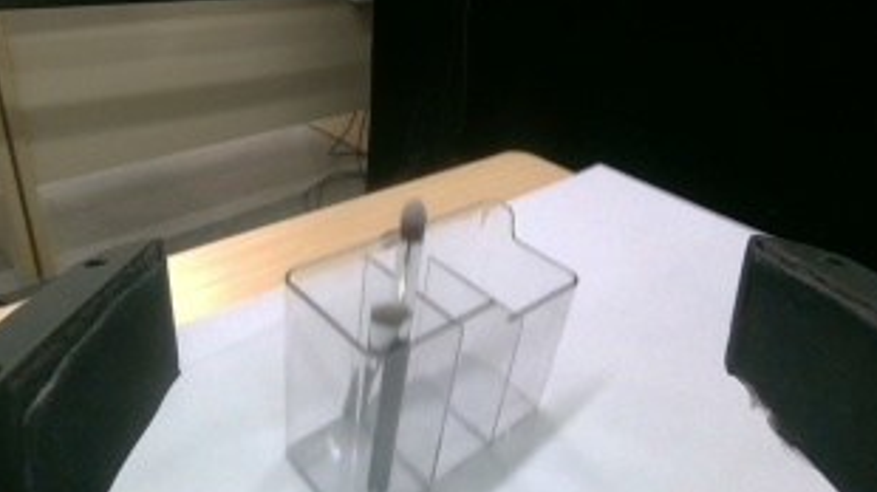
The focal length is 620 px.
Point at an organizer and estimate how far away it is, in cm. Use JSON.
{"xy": [431, 357], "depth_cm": 22.3}
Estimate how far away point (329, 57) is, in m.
1.71
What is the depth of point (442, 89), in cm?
149.0
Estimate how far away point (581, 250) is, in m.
0.47
